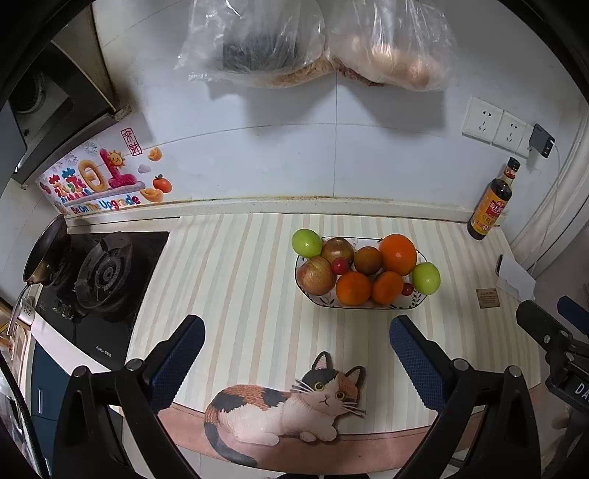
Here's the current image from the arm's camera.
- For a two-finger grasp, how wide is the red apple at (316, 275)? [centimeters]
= 6.0
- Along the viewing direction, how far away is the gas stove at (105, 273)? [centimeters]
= 46.2
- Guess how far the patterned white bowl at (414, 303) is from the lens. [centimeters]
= 36.7
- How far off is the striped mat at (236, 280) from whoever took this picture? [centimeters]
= 45.1
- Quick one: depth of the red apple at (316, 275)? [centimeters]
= 36.9
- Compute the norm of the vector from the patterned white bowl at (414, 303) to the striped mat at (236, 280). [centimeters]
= 35.3
